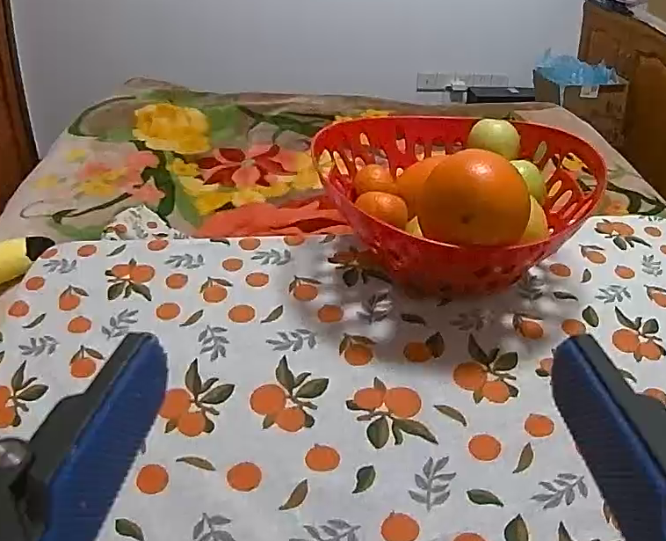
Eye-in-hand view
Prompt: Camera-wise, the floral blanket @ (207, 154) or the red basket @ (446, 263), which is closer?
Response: The red basket.

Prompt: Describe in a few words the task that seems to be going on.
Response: Picking or placing fruit in a basket

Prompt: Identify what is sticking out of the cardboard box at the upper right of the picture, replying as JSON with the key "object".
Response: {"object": "light blue plastic"}

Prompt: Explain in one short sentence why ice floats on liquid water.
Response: Ice floats because it is less dense than liquid water.

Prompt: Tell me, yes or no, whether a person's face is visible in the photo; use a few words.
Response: No, no face is visible.

